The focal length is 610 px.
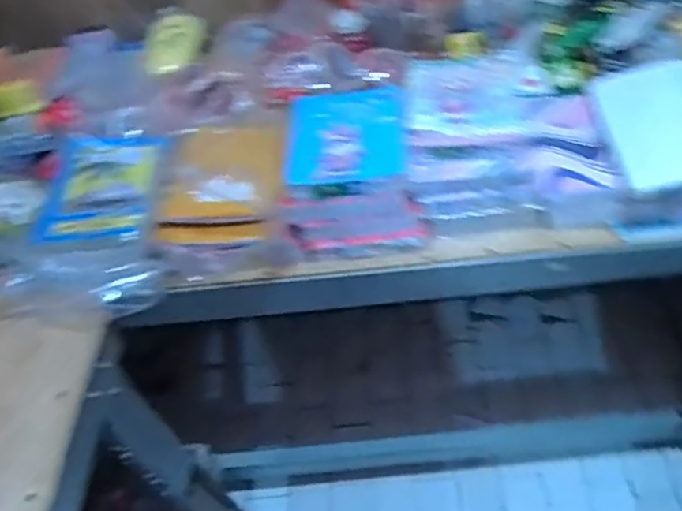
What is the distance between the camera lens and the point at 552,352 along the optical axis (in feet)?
5.050

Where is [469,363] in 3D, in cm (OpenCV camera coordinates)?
(34.0, 28.5, 159.5)

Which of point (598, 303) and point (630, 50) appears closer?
point (630, 50)

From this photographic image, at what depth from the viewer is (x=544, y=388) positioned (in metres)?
1.543

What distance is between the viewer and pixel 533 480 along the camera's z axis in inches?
53.40

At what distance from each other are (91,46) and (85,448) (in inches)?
29.30

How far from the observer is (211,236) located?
0.842 m

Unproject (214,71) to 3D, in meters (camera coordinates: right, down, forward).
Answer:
(-0.221, -0.327, 1.121)

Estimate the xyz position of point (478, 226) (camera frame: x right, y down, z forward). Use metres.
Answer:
(0.192, -0.040, 0.837)

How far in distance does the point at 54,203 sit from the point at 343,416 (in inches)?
37.59

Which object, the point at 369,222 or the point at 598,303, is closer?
the point at 369,222

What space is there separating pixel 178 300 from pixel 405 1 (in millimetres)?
641

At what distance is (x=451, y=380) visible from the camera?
1.602 metres

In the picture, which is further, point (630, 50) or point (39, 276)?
point (630, 50)

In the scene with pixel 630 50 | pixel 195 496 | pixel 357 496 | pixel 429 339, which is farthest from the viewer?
pixel 429 339

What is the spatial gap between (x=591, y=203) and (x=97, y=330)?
0.662m

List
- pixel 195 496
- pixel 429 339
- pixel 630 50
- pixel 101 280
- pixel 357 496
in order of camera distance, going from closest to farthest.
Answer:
pixel 101 280 < pixel 630 50 < pixel 195 496 < pixel 357 496 < pixel 429 339

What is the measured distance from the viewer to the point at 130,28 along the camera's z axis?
4.265 feet

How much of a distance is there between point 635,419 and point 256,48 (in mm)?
1162

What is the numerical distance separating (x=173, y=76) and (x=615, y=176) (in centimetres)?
76.1

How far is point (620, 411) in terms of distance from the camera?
1458 mm

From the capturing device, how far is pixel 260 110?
101.9 centimetres

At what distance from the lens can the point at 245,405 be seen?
165.6 cm
